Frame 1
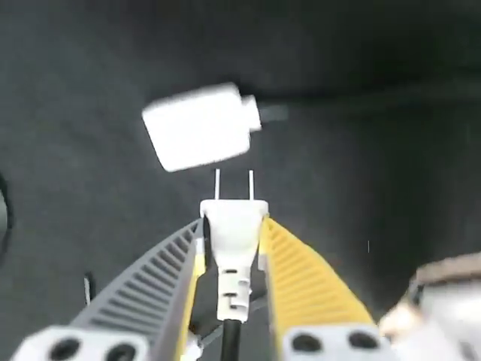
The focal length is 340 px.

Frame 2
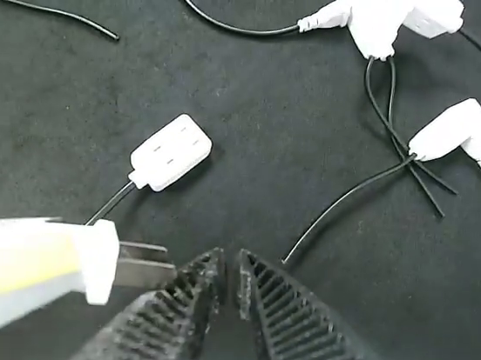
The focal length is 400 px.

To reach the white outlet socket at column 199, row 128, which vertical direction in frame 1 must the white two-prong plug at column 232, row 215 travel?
up
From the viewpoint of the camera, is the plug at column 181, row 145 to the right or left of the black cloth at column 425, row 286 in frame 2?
left
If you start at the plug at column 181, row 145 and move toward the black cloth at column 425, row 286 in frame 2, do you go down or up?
down
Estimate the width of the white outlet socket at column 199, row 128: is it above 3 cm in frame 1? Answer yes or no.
yes
